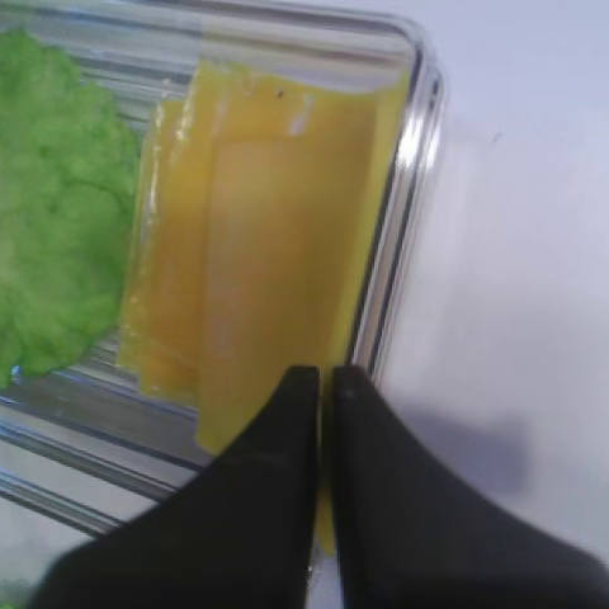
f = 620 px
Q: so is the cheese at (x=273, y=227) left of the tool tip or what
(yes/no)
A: Yes
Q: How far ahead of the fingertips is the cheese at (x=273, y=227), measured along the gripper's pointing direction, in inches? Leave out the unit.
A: 2.0
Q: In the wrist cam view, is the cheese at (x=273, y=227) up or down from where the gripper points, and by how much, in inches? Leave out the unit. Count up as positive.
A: 0.9
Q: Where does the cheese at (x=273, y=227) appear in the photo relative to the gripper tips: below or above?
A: Above
